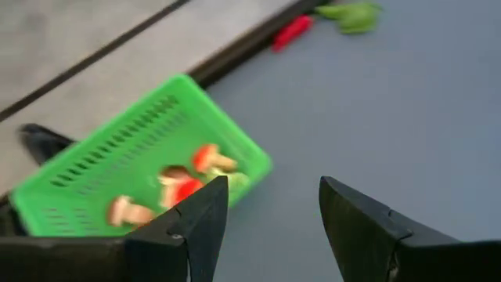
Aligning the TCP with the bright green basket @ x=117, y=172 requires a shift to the left.
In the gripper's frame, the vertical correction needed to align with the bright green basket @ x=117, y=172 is 5.0 centimeters down.
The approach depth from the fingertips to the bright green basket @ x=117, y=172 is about 11.4 centimeters.
